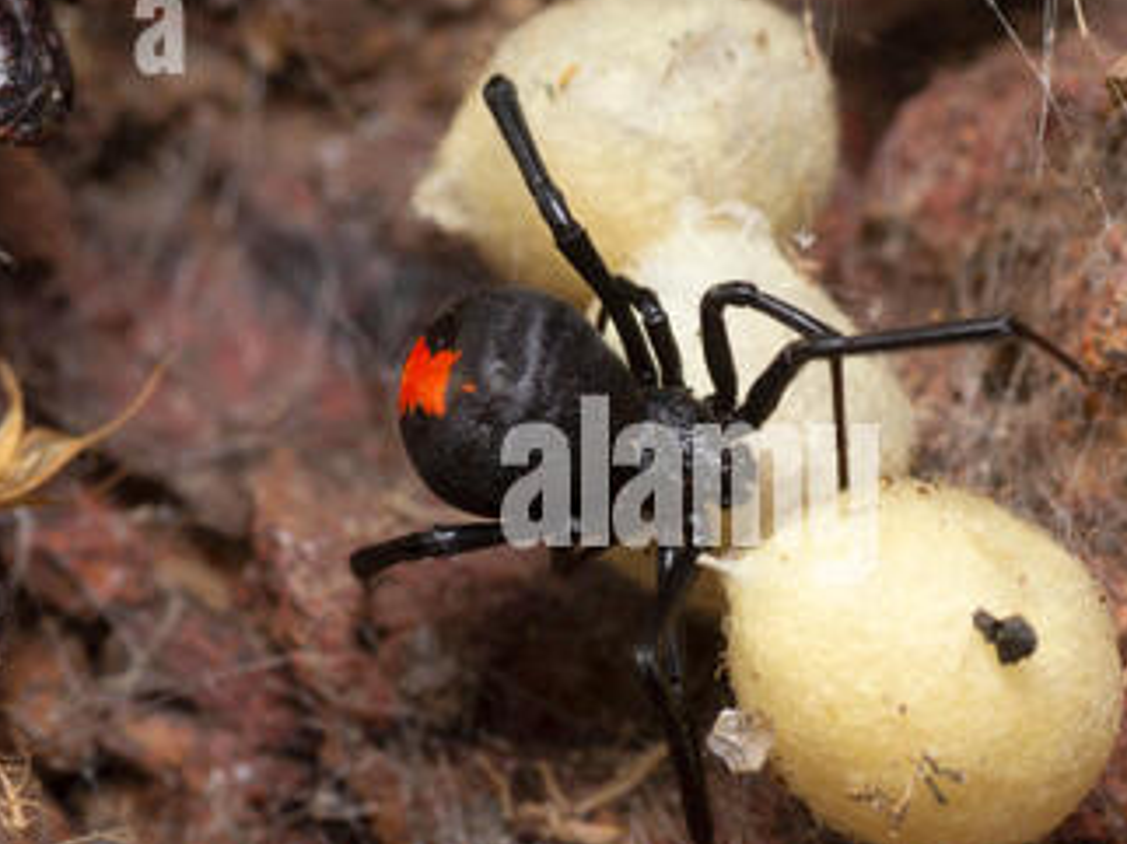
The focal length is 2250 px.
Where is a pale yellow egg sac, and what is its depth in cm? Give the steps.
Location: (925, 670)
Edges: (740, 558), (1097, 779)
Size in the image = √((1097 - 740)² + (779 - 558)²) = 420 px
Real size ≈ 1.1 cm
Distance = focal length × real size / size in the image = 2250 × 1.1 / 420 = 5.9 cm
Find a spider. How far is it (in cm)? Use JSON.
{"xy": [638, 386], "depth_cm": 7.0}
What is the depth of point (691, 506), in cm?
6.8
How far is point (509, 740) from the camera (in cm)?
7.3
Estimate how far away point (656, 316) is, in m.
0.068
